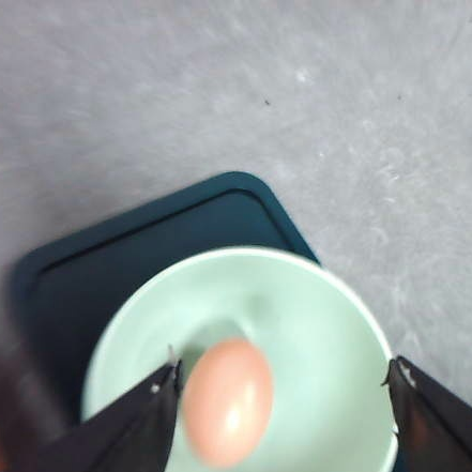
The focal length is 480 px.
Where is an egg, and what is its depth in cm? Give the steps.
Location: (228, 387)
Edges: (227, 339), (227, 466)
Size in pixels = 466 - 339 = 127 px
True size ≈ 6.3 cm
Depth = focal length · true size / size in pixels = 480 · 6.3 / 127 = 23.8 cm
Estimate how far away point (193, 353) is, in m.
0.263
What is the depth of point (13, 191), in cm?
28.8
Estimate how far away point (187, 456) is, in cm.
25.2
